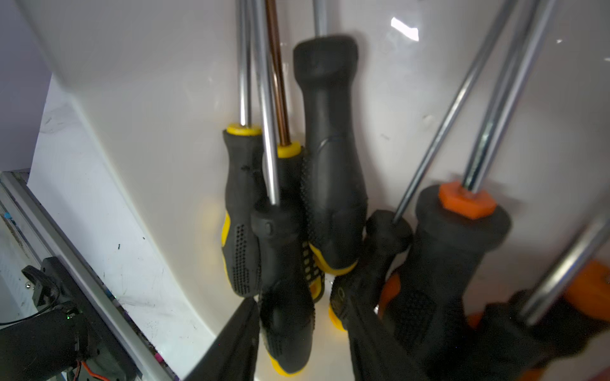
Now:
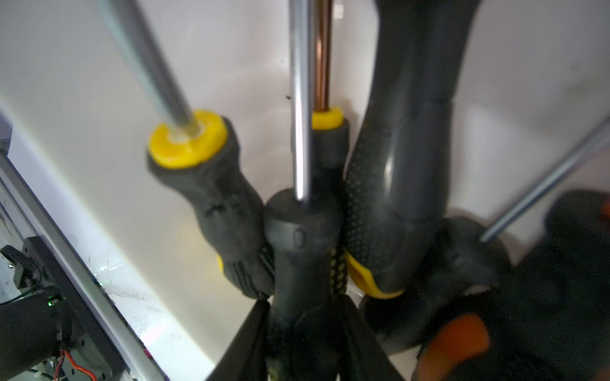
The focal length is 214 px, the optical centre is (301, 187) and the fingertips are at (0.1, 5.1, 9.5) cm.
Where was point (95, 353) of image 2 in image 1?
[110, 360]
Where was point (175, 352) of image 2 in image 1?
[183, 353]
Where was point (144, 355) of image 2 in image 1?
[155, 360]
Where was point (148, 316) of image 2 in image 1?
[159, 322]
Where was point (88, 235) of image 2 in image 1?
[103, 251]
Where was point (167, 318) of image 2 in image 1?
[177, 320]
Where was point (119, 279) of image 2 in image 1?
[132, 290]
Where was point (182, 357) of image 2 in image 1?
[189, 357]
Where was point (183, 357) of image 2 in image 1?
[190, 357]
